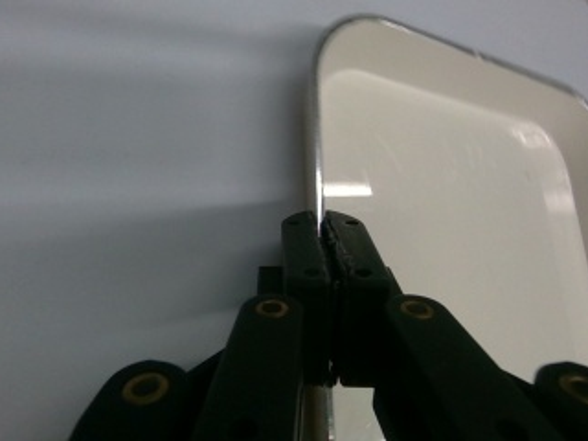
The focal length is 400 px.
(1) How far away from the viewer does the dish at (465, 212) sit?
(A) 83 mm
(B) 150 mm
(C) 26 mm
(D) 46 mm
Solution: (B) 150 mm
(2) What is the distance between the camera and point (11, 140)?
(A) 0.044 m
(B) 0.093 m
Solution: (B) 0.093 m
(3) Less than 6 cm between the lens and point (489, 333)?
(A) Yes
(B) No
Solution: (B) No
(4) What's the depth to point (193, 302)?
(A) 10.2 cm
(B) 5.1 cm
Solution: (A) 10.2 cm
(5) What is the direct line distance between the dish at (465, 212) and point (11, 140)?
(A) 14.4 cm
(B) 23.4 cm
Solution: (A) 14.4 cm
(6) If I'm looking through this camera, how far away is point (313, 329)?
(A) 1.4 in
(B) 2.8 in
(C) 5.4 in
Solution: (B) 2.8 in
